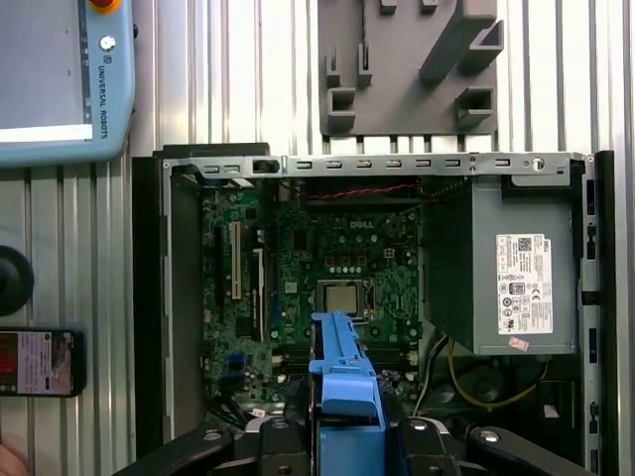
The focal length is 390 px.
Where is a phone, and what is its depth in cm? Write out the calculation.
Location: (43, 361)
Opposite edges: (43, 329), (43, 396)
Apparent size = 396 - 329 = 67 px
Real size: about 7.8 cm
Depth = focal length * real size / apparent size = 390 * 7.8 / 67 = 45.4 cm
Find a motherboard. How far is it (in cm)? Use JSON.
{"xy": [285, 260], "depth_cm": 44.5}
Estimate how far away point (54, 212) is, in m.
0.463
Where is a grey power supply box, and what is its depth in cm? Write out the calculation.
Location: (494, 297)
Opposite edges: (498, 177), (501, 354)
Apparent size = sqrt((501 - 498)^2 + (354 - 177)^2) = 177 px
Real size: about 13.7 cm
Depth = focal length * real size / apparent size = 390 * 13.7 / 177 = 30.2 cm
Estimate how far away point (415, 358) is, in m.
0.429
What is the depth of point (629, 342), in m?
0.457
